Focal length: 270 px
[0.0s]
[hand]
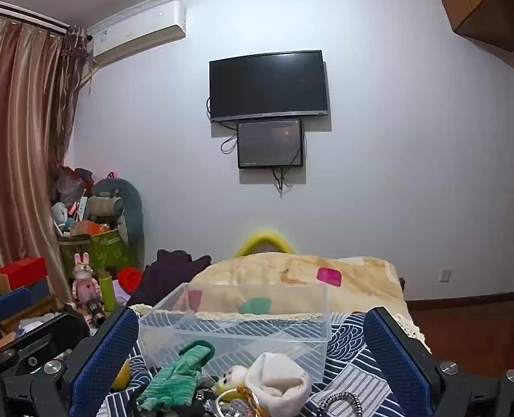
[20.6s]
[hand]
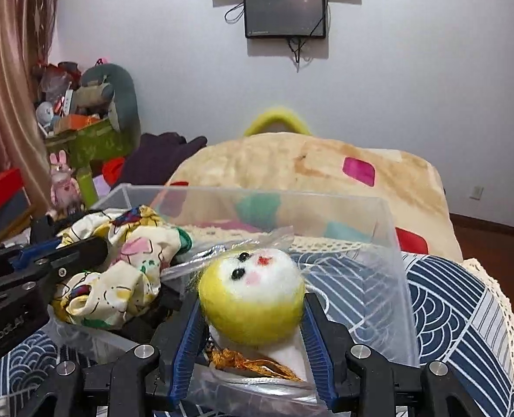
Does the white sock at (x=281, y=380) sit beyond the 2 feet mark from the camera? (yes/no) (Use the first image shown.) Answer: no
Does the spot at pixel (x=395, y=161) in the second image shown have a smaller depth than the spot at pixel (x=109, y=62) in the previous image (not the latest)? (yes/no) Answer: yes
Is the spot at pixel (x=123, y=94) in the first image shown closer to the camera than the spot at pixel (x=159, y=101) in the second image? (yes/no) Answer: no
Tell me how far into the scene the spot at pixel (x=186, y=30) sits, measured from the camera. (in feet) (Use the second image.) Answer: 4.1 feet
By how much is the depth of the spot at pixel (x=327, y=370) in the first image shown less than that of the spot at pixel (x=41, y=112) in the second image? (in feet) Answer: 3.4 feet
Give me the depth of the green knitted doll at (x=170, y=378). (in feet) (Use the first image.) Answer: 0.7 feet
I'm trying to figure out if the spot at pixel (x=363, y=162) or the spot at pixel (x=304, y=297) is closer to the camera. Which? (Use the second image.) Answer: the spot at pixel (x=304, y=297)
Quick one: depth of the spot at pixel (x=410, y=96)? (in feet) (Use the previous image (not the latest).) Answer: 4.7 feet
